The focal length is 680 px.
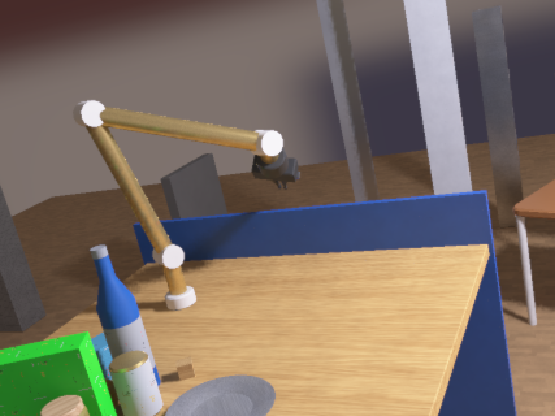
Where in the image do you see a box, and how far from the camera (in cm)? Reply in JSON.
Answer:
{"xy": [40, 384], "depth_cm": 108.5}

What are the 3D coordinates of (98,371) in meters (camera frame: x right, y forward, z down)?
(-0.307, 1.132, 0.279)

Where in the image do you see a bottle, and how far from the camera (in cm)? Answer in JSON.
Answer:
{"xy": [118, 312], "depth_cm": 124.3}

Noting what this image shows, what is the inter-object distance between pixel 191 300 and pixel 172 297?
49mm

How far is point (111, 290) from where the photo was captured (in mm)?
1245

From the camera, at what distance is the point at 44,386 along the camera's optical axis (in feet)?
3.564

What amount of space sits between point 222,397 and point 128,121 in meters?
0.653

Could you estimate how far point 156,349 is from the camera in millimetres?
1478

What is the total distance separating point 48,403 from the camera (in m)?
1.068

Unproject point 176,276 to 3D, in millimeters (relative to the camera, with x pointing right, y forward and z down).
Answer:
(-251, 1653, 169)

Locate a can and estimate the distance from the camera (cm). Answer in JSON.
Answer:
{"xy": [135, 386], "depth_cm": 117.9}

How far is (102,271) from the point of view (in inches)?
48.88

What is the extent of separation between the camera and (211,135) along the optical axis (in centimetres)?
152.5

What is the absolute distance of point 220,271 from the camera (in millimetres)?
1869

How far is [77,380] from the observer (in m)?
1.084
